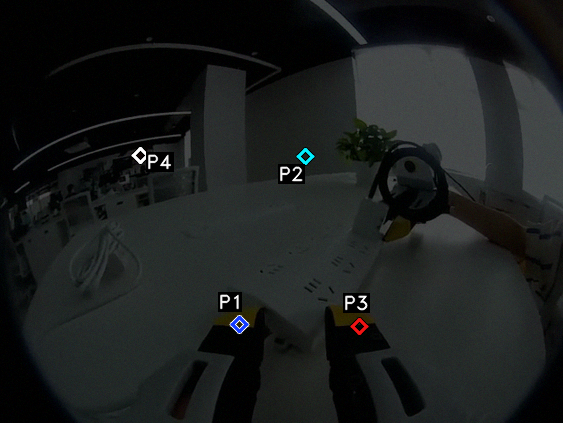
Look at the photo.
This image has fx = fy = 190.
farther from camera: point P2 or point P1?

point P2

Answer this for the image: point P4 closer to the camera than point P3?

no

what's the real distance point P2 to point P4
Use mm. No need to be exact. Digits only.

4671

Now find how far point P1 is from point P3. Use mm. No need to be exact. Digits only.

62

